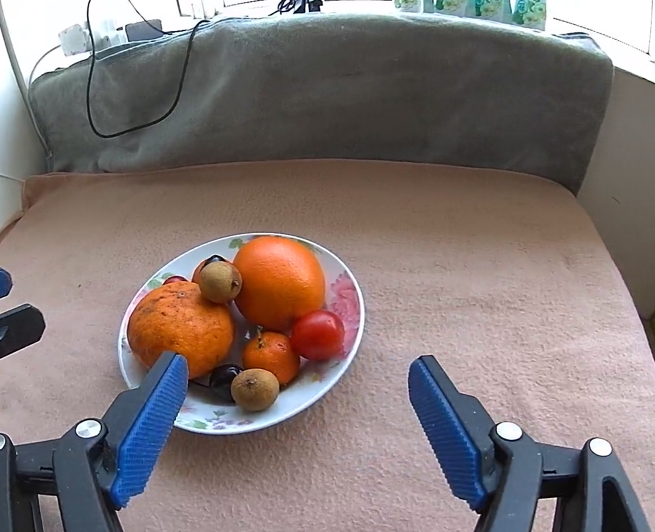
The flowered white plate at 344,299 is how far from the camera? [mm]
It's roughly 251 mm from the lens.

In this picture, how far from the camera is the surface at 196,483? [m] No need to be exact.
It's 0.18 m away.

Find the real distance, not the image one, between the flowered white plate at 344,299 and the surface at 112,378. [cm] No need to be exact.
approx 19 cm

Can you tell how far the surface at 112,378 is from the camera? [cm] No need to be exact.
Its depth is about 23 cm.

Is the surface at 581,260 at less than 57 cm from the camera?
Yes.

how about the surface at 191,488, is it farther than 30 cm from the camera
No.

